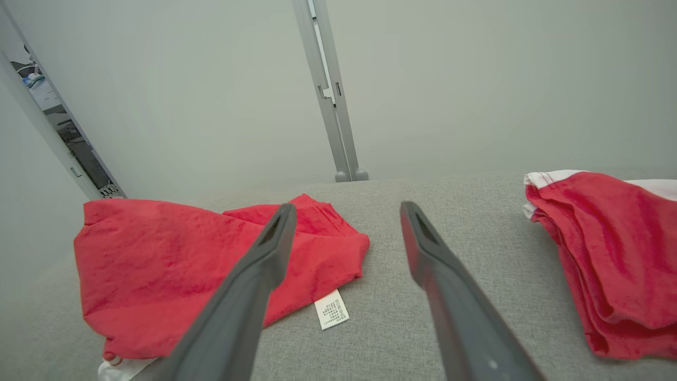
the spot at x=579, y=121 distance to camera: 24.0 in.
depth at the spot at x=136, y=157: 40.2 in.
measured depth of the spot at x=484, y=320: 2.5 in.
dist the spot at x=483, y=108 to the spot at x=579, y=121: 8.9 in.
